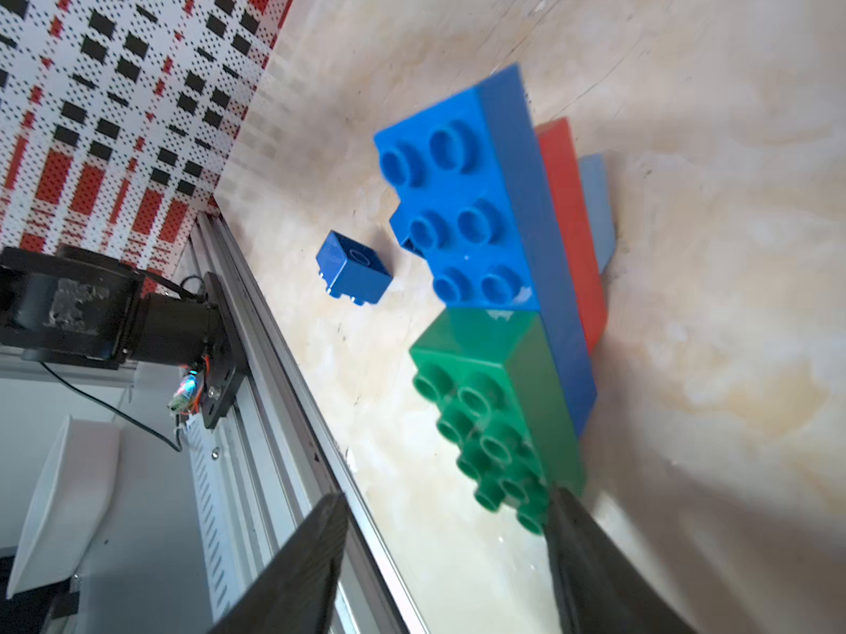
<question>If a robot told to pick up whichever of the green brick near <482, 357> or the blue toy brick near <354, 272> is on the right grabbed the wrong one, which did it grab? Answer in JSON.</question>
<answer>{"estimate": "the blue toy brick"}</answer>
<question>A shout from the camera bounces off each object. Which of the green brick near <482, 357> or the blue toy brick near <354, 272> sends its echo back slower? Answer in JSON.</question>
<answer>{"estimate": "the blue toy brick"}</answer>
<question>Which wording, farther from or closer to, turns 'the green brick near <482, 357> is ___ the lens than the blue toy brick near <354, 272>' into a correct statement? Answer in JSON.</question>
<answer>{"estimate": "closer to"}</answer>
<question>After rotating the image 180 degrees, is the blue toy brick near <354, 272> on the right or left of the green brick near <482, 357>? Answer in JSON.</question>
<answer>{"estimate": "right"}</answer>
